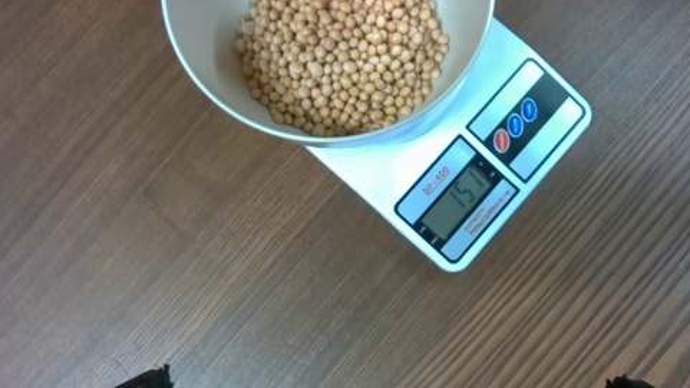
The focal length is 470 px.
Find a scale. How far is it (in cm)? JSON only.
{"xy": [448, 177], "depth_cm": 30.4}
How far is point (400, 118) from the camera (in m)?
0.28
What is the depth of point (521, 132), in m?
0.31
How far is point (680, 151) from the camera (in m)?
0.33
